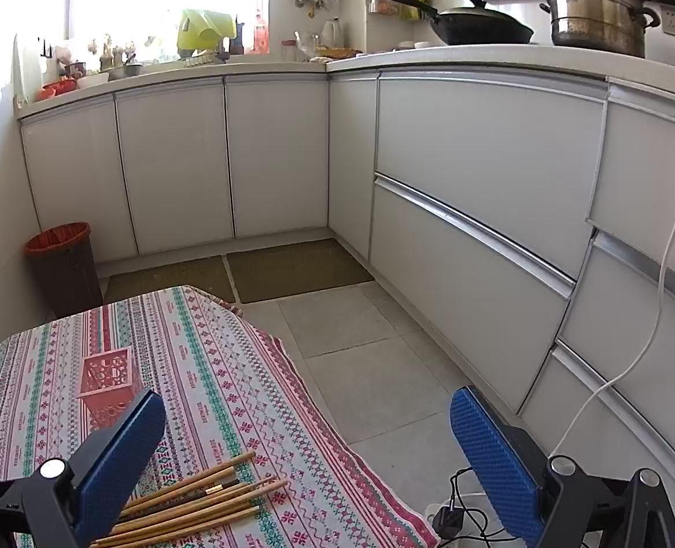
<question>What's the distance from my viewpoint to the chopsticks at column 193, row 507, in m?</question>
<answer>0.309 m</answer>
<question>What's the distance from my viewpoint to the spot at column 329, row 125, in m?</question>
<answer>1.336 m</answer>
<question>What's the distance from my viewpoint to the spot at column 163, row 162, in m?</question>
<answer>1.155 m</answer>
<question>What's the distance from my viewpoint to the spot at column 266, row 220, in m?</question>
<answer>1.442 m</answer>
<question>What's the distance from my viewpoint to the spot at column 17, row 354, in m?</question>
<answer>0.485 m</answer>
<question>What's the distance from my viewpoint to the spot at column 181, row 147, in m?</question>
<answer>1.160 m</answer>
